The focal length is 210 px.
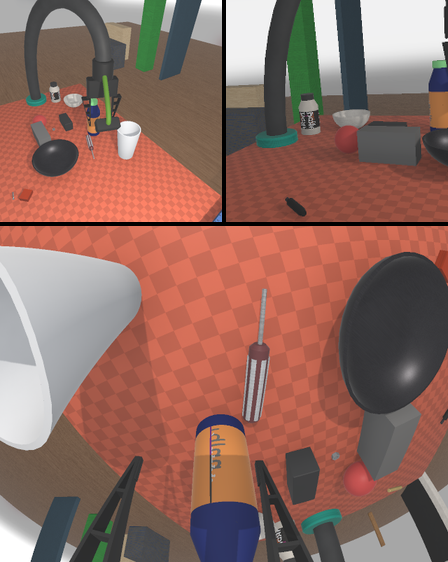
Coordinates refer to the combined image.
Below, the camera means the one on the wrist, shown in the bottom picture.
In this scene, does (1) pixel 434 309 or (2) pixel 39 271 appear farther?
(1) pixel 434 309

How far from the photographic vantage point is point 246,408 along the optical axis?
175mm

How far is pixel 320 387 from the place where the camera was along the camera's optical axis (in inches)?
7.17

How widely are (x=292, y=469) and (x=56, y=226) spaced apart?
12.44 inches

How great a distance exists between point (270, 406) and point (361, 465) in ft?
0.56

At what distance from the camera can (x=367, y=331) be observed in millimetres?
148

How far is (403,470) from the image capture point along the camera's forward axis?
30.4 cm

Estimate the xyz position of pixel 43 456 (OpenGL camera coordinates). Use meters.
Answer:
(-1.374, -0.476, -1.140)

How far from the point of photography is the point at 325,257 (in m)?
0.12

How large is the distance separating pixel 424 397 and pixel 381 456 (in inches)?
5.10

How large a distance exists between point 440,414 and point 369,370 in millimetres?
250

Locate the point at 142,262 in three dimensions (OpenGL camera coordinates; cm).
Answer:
(-5.6, 9.0, -11.9)

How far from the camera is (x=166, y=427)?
199mm

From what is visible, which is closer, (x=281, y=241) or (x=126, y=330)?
(x=281, y=241)

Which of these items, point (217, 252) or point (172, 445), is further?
point (172, 445)

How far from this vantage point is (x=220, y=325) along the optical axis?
148 millimetres

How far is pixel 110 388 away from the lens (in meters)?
0.17
